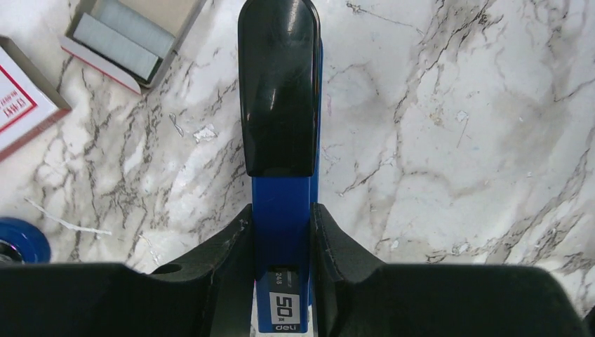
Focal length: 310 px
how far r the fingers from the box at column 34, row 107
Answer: 12.2cm
